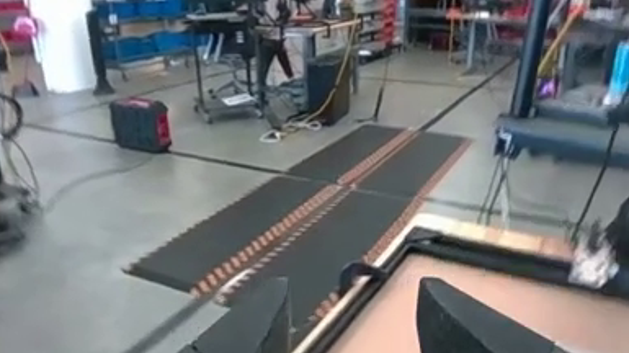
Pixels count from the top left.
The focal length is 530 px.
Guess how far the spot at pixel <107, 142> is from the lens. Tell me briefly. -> Approximately 5.04 meters.
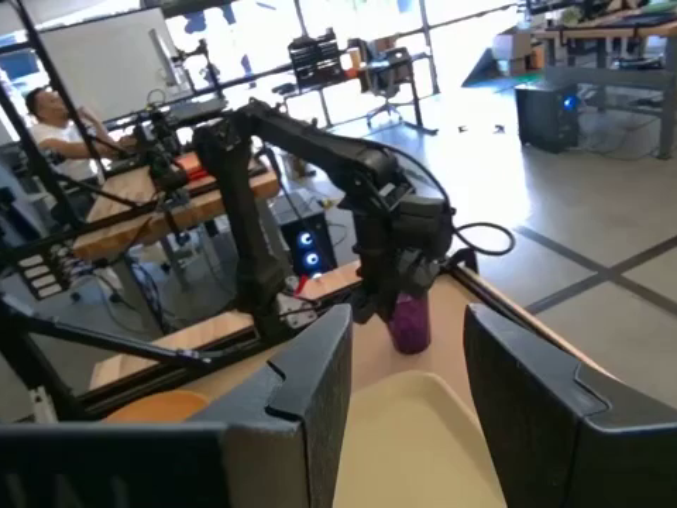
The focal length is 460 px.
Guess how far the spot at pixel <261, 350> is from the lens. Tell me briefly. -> Approximately 0.72 meters.
